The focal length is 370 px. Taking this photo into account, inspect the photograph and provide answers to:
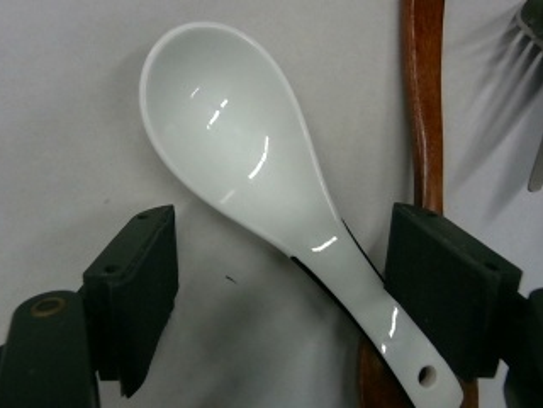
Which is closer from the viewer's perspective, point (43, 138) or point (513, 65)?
point (43, 138)

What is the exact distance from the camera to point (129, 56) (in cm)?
11.1

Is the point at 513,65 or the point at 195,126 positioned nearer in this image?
the point at 195,126

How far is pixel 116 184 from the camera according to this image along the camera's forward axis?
4.19 inches

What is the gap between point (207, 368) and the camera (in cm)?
10.7

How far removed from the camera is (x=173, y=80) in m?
0.096

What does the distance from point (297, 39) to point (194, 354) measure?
10.6cm

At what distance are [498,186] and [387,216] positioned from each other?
46 mm

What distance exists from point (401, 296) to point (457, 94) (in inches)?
3.23

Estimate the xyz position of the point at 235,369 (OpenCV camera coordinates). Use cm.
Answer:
(-1.1, 4.9, 10.9)

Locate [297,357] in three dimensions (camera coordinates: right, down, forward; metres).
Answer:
(0.008, 0.047, 0.113)

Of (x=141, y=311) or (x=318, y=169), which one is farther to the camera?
(x=318, y=169)

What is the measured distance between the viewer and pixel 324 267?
3.98 inches

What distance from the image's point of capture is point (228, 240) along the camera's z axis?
0.112m

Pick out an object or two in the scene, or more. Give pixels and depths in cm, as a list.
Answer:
- white spoon (251,160): 10.4 cm

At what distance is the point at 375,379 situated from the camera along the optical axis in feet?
0.343

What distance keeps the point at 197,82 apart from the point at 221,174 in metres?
0.026

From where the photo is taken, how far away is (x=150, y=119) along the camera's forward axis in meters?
0.094
